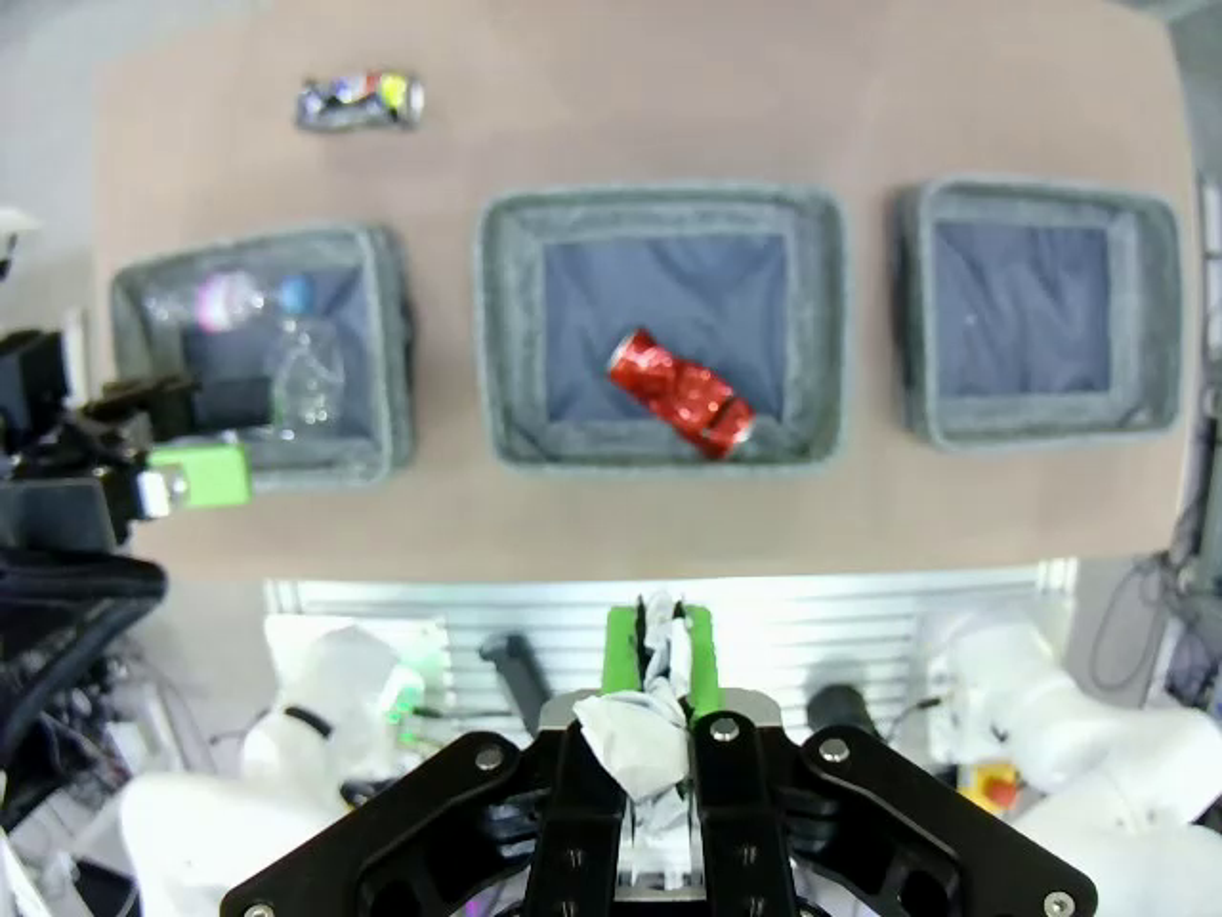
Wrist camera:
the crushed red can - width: 5.6 centimeters
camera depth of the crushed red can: 55.5 centimeters
